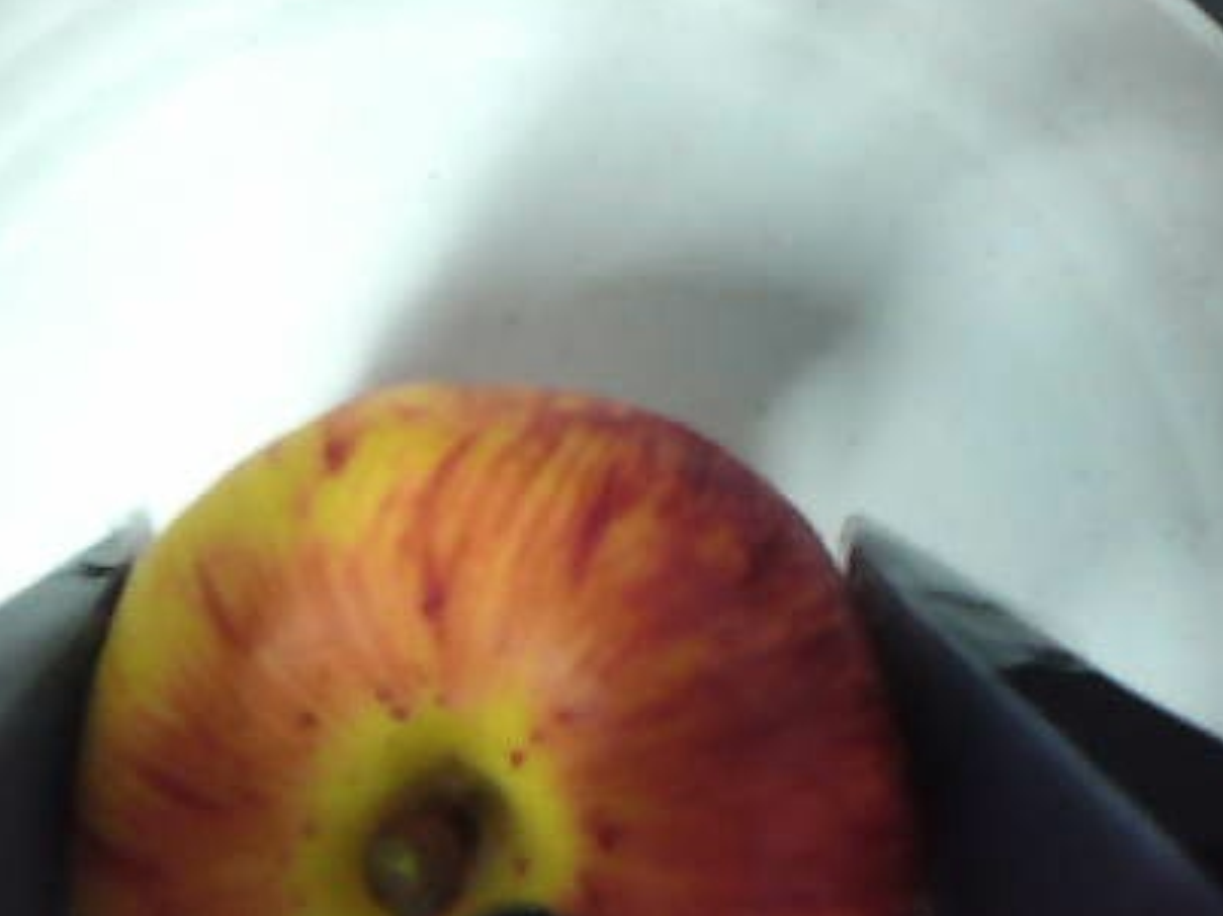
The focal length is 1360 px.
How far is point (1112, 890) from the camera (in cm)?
8.6
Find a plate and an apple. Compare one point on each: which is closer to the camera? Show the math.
Plate: pixel (663, 80), depth ≈ 15.1 cm
Apple: pixel (487, 650), depth ≈ 9.3 cm
Depths: 9.3 < 15.1
Closer to the camera: apple
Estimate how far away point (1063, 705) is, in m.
0.096
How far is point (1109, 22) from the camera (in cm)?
13.0
